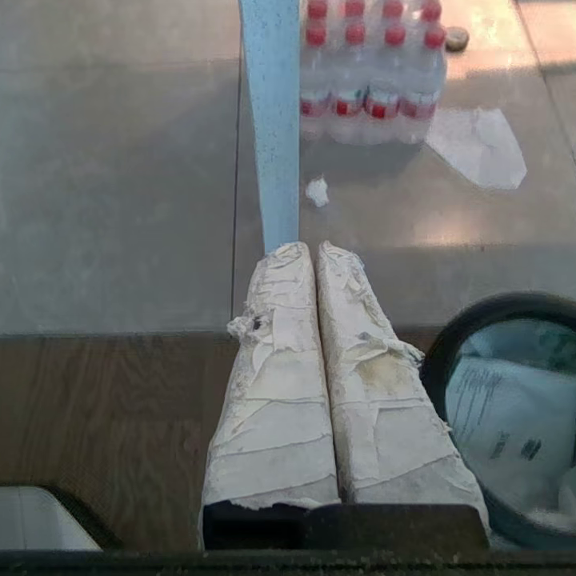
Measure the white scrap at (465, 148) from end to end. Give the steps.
Actual size ~ 16.5 cm
Opposite edges: (432, 148), (520, 149)
Size in pixels = sqrt((520 - 432)**2 + (149 - 148)**2) = 88 px
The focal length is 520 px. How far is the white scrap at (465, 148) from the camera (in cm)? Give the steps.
Distance from the camera = focal length * actual size / size in pixels = 520 * 16.5 / 88 = 97.5 cm
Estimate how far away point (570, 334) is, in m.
0.483
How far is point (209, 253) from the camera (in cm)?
86.6
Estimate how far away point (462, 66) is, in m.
1.072
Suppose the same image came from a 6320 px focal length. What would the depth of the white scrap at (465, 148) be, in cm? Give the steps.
Distance from the camera = focal length * actual size / size in pixels = 6320 * 16.5 / 88 = 1185.0 cm
